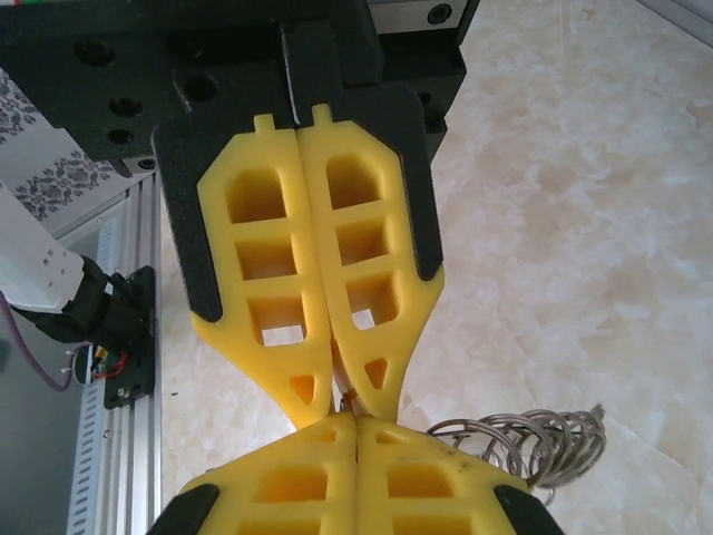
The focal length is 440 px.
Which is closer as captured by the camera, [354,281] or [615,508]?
[354,281]

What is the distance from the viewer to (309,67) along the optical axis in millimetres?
83

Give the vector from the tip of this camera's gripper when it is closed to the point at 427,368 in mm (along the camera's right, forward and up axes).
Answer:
(64, 312, -53)

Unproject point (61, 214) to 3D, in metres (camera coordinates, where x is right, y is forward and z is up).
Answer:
(-0.528, 0.776, 0.103)

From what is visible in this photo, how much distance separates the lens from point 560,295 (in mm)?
387

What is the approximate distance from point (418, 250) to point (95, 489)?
56.5 centimetres

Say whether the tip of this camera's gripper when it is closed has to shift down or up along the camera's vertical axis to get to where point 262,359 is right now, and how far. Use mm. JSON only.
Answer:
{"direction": "up", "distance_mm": 19}

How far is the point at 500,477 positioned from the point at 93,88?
0.104m

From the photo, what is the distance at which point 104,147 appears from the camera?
0.110 meters

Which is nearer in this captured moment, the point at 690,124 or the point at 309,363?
the point at 309,363

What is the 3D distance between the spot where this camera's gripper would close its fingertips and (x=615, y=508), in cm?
30.5

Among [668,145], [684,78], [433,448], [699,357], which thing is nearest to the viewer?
[433,448]

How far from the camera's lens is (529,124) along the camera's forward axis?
1.614 feet

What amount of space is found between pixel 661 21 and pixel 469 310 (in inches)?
15.80

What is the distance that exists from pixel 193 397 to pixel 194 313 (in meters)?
0.466

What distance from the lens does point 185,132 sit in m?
0.079

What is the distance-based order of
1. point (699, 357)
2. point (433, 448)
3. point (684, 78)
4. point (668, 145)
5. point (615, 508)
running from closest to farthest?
point (433, 448) → point (615, 508) → point (699, 357) → point (668, 145) → point (684, 78)

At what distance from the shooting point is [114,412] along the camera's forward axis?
0.535m

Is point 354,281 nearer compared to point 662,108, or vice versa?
point 354,281

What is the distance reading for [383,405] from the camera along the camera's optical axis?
3.48 inches

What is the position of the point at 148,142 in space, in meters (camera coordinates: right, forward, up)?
(-0.053, 0.111, 0.033)

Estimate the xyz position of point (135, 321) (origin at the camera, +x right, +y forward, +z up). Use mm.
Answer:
(-284, 558, -63)

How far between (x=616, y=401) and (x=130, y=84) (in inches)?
14.64

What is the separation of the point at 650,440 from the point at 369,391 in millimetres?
322

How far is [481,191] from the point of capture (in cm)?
47.5

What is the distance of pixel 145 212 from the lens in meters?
0.723

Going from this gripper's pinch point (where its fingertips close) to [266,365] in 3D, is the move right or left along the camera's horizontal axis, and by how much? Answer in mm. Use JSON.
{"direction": "left", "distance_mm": 18}
